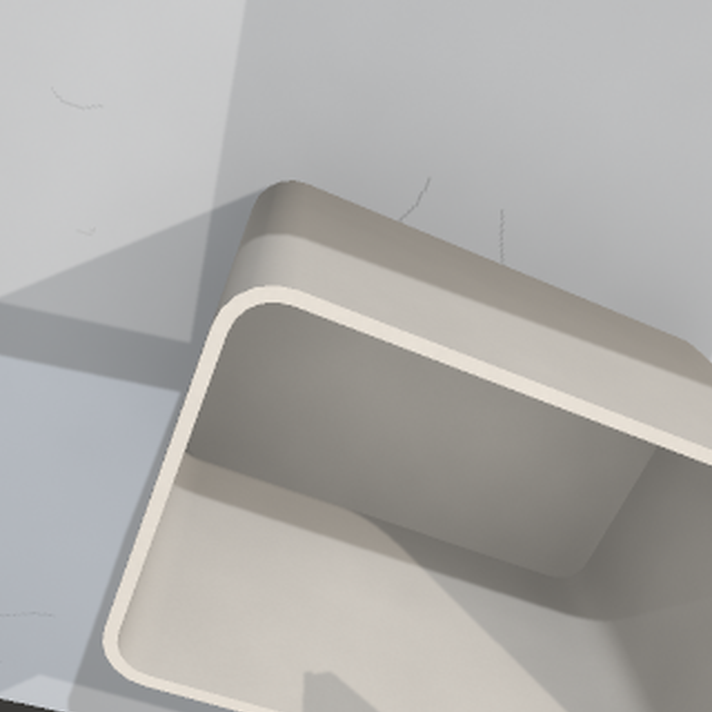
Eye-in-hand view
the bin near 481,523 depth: 22.8 cm.
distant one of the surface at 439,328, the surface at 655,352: The surface at 655,352.
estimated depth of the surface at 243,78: 19.2 cm.
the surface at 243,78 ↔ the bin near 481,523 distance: 12.0 cm.
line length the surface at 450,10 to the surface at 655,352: 8.1 cm.
